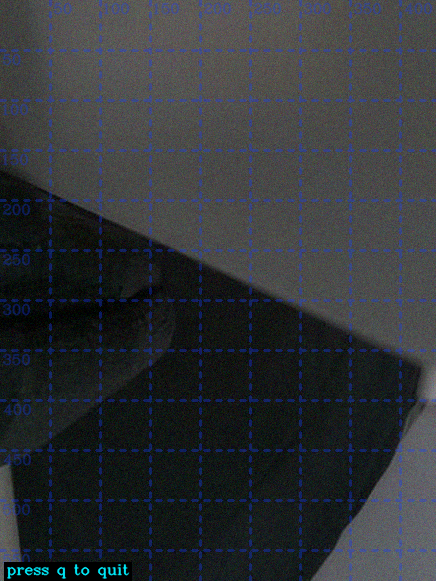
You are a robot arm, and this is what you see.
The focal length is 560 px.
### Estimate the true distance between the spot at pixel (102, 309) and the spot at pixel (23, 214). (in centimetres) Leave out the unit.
1.8

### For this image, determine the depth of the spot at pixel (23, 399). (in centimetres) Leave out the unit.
6.1

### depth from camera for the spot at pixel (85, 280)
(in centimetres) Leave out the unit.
6.9

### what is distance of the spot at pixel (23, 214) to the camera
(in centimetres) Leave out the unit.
6.2

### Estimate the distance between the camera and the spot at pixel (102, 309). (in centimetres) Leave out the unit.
7.4

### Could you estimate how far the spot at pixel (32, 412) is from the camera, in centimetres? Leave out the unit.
6.3

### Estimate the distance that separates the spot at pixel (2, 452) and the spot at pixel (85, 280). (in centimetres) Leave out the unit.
2.2

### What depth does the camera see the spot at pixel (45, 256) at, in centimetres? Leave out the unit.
6.3

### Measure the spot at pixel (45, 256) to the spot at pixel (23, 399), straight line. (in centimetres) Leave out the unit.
1.6

